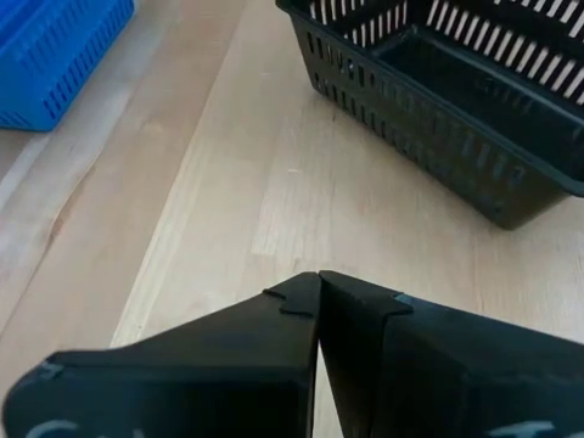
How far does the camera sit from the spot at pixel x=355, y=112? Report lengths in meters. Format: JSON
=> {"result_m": 0.213}
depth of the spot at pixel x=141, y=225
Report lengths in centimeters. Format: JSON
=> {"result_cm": 19.0}
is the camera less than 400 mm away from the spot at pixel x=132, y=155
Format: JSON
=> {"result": true}
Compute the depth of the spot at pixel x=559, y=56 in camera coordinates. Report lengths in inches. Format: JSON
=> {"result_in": 8.4}
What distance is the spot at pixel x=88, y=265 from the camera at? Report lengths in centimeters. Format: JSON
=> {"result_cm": 17.9}
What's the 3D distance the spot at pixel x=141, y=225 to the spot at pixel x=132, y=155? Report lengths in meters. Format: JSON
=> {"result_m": 0.050}
